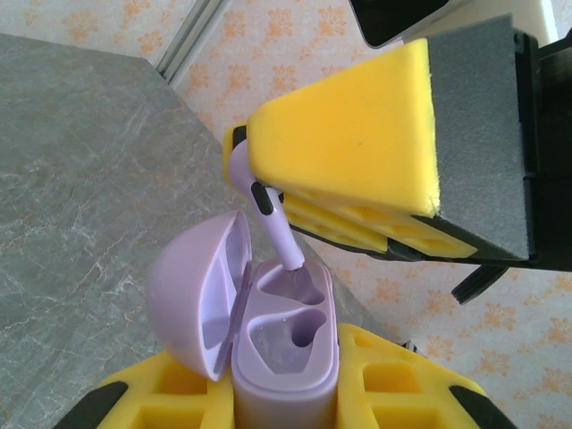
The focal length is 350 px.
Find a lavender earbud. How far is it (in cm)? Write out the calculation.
Position in the image: (279, 234)
Edges: (232, 151), (303, 264)
Apparent size = √((303 - 232)² + (264 - 151)²) = 133 px
Physical size ≈ 3.2 cm
Distance from the camera = focal length × physical size / apparent size = 350 × 3.2 / 133 = 8.4 cm
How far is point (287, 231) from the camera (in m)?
0.082
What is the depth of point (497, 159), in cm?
7.8
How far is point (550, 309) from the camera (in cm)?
57.0
